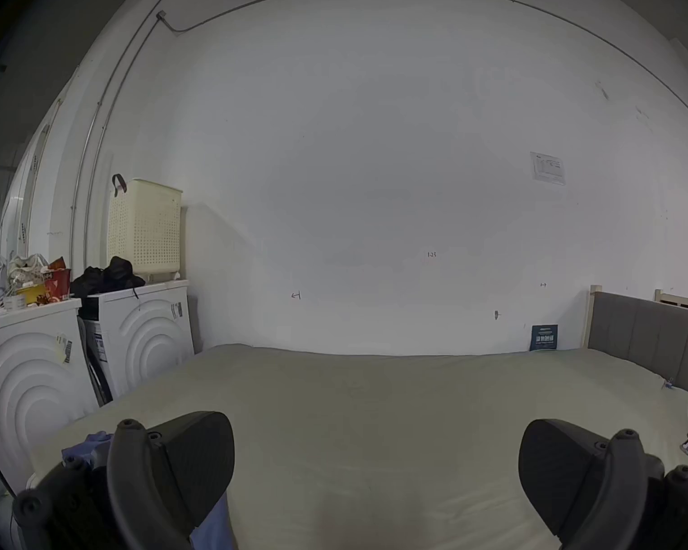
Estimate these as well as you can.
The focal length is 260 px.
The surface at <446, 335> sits 111.2 cm from the camera.
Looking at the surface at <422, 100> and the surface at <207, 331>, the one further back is the surface at <207, 331>.
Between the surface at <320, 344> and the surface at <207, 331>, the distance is 68.5 cm.
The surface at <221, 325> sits 130.3 cm from the camera.
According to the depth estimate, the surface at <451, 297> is 110.4 cm from the camera.
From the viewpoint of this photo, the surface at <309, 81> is 116.6 cm away.
